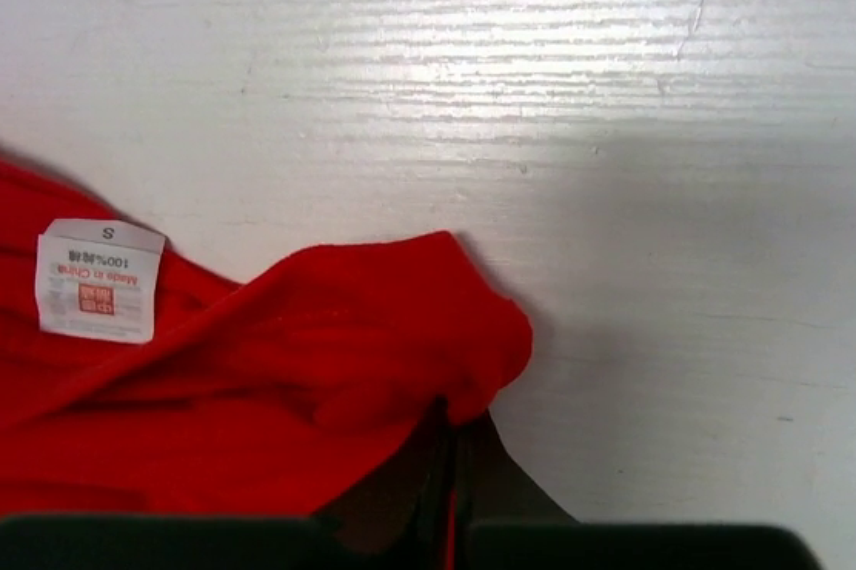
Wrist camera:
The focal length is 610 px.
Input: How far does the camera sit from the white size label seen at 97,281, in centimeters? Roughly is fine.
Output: 14 cm
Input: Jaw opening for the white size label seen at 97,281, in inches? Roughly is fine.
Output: 1 in
